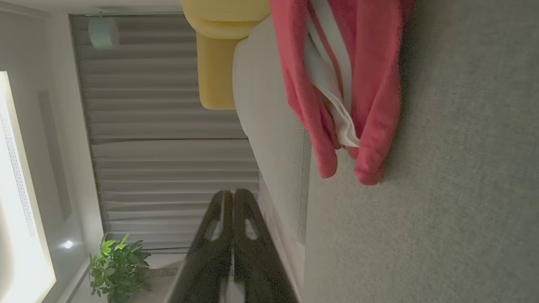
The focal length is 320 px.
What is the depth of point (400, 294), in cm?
20.9
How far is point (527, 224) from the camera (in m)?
0.127
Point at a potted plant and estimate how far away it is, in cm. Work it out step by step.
Position in the image: (118, 273)
Endpoints: (91, 276), (146, 275)
Apparent span = √((146 - 91)² + (276 - 275)²) = 55 px
Real span ≈ 59.4 cm
Distance = focal length · real span / apparent span = 320 · 59.4 / 55 = 345.6 cm
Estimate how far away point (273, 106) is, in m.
0.780
